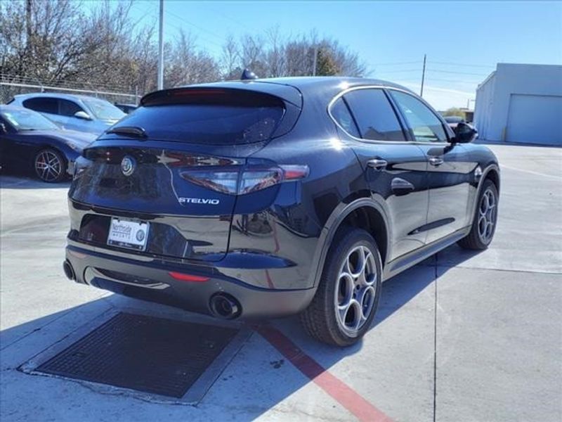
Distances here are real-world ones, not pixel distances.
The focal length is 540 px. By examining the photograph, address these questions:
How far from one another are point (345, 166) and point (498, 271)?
2.67 m

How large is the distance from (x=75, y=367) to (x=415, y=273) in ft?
10.3

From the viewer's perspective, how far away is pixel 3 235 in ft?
21.8

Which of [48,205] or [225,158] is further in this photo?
[48,205]

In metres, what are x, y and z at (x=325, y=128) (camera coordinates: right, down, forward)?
(0.28, -0.52, 3.41)

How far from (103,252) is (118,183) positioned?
16.9 inches

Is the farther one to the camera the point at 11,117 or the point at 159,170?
the point at 11,117

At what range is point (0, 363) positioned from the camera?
342cm

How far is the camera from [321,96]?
3.55 meters

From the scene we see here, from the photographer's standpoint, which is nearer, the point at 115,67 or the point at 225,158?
the point at 225,158

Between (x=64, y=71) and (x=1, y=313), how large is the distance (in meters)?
22.8

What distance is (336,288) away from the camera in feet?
10.9

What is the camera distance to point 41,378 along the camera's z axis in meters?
3.25

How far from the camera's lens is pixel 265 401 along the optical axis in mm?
2988

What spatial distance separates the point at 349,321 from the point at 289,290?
2.66 feet

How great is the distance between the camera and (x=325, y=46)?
163 feet

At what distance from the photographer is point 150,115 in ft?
11.5

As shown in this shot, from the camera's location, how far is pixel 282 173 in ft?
9.64

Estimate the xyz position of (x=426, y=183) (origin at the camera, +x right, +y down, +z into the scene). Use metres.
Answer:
(1.17, -0.22, 4.32)

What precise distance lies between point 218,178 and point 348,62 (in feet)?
177

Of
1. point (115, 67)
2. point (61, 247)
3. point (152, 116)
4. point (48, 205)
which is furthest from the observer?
point (115, 67)

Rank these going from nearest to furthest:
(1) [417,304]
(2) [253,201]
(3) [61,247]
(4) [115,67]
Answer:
(2) [253,201] → (1) [417,304] → (3) [61,247] → (4) [115,67]

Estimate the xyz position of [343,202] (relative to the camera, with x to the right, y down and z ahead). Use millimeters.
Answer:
(379, -54, 3281)
